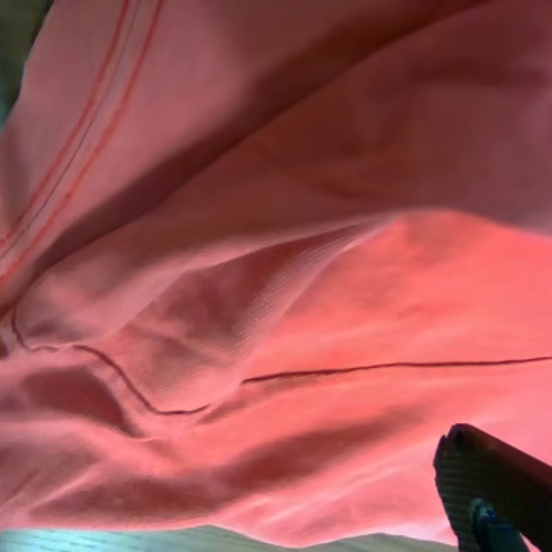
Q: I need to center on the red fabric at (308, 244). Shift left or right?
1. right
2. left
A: 1.
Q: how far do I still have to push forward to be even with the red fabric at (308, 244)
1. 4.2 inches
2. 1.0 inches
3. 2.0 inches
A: 3.
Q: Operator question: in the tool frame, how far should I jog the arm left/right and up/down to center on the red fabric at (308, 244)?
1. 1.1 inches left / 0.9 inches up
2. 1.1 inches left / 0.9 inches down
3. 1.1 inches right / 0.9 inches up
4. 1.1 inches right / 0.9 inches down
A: 3.
